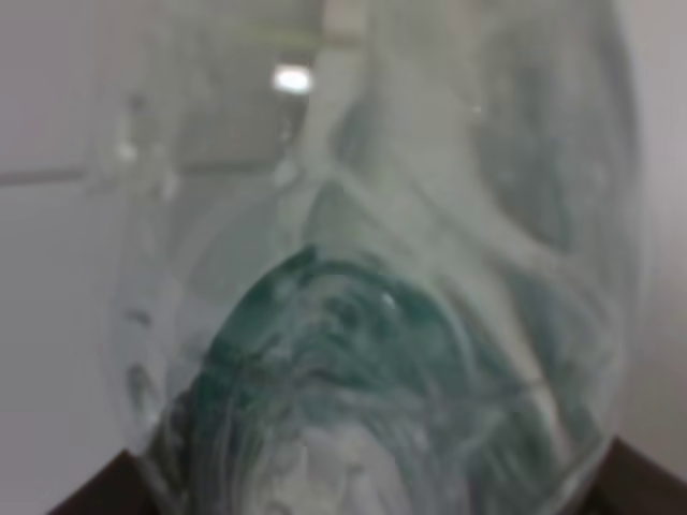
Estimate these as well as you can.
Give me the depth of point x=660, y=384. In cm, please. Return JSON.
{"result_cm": 22}
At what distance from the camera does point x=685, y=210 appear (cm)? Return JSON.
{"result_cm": 21}
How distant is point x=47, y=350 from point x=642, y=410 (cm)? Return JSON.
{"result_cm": 26}
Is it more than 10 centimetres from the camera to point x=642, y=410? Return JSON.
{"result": true}
